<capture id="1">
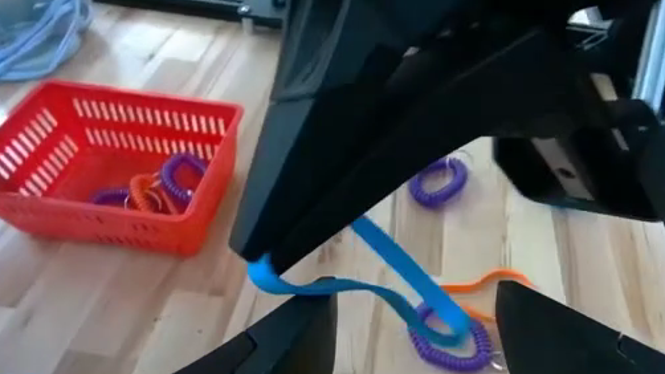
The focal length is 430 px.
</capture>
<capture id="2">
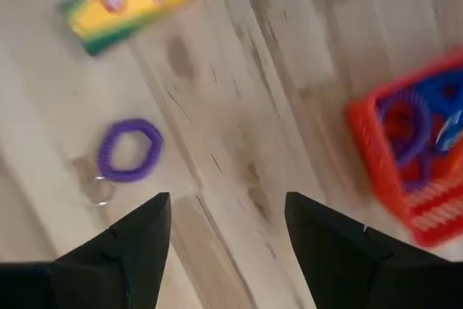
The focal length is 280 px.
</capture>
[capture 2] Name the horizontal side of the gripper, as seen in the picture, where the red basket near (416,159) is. Right.
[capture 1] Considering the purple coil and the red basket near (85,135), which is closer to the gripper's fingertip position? The purple coil.
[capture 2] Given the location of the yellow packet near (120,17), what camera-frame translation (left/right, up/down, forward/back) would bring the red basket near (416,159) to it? Left: 22.6 cm, up: 10.0 cm and back: 2.4 cm.
